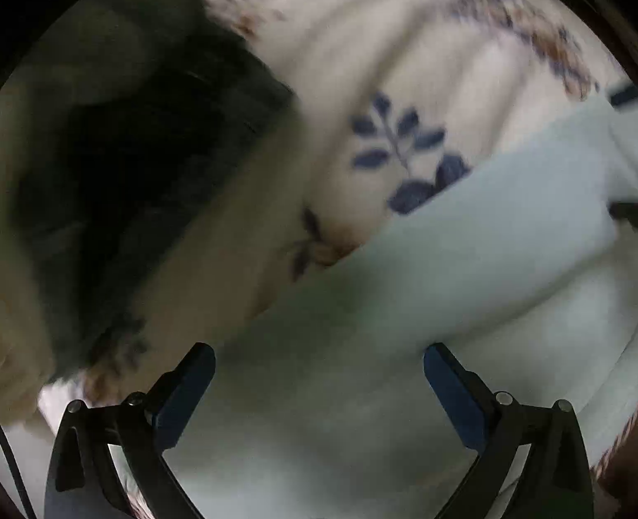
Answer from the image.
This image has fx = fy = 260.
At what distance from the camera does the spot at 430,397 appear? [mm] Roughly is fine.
123
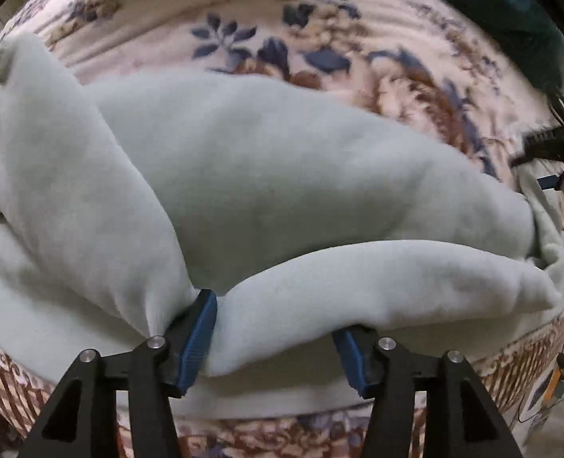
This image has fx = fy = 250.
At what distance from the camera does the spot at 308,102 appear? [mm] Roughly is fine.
124
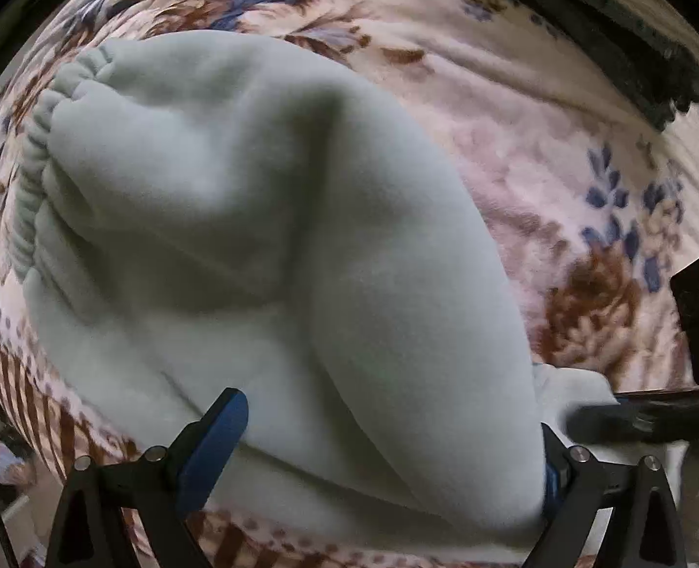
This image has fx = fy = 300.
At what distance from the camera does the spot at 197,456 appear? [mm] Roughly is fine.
65
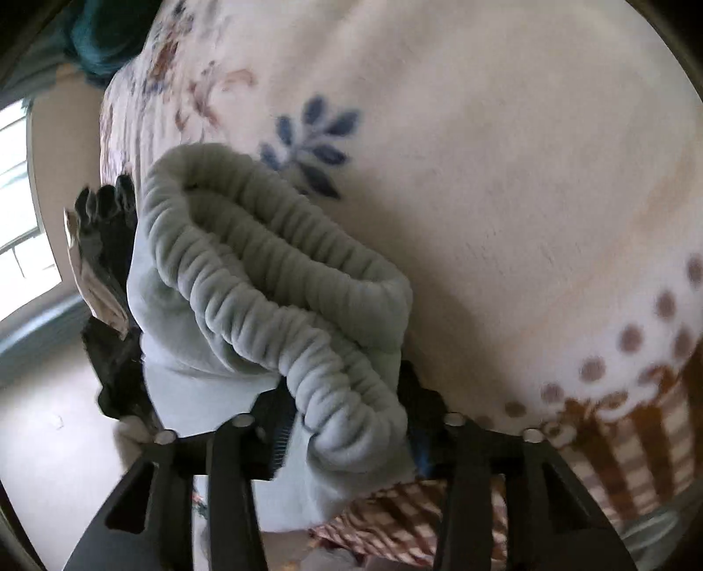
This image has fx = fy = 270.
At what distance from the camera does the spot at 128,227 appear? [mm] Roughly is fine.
332
